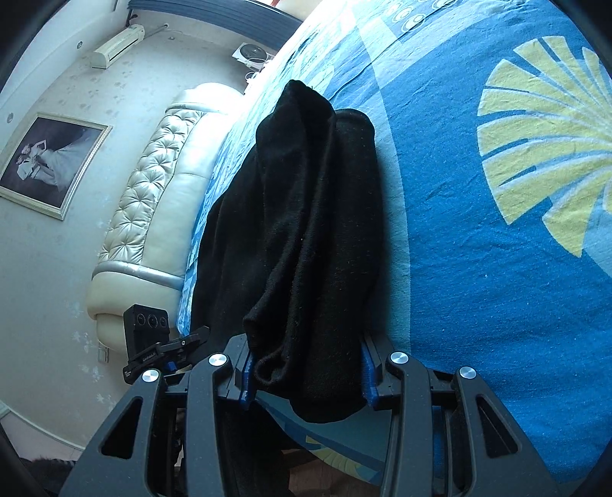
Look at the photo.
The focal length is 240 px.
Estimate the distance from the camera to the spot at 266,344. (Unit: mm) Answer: 90
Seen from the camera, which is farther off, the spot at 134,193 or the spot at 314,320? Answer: spot at 134,193
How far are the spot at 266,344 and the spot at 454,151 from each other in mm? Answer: 124
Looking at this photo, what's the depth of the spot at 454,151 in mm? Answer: 90
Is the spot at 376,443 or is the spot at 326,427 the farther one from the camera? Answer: spot at 326,427
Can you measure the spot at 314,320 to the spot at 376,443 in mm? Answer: 71
